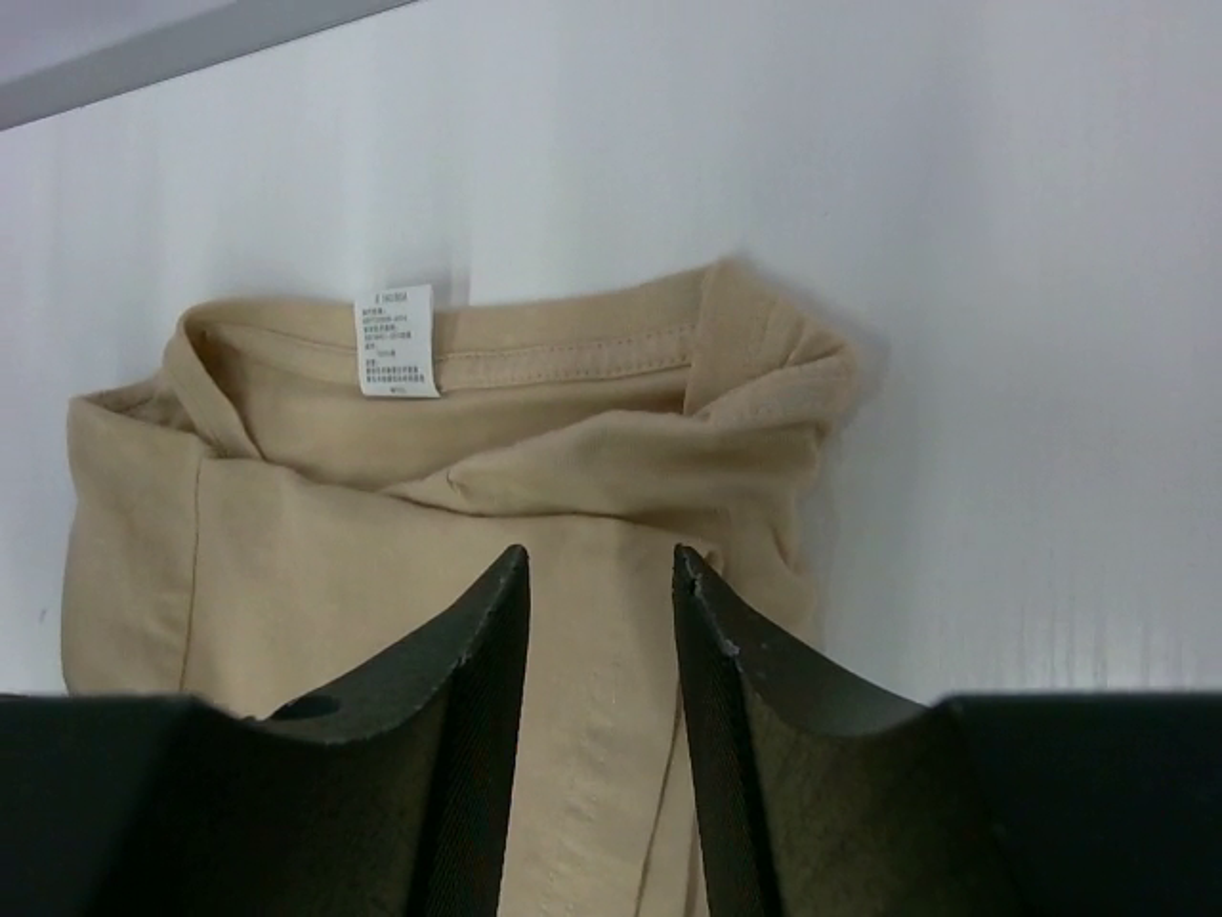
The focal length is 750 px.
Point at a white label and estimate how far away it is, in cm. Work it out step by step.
Location: (392, 316)
Edge pixels: (391, 289), (399, 396)
Apparent size = √((399 - 391)² + (396 - 289)²) = 107 px
Actual size ≈ 3.4 cm
Depth = focal length × actual size / apparent size = 750 × 3.4 / 107 = 23.8 cm
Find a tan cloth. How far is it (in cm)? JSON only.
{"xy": [277, 520], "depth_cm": 25.6}
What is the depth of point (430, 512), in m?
0.231
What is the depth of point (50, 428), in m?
0.317
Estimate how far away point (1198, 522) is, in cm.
15.2
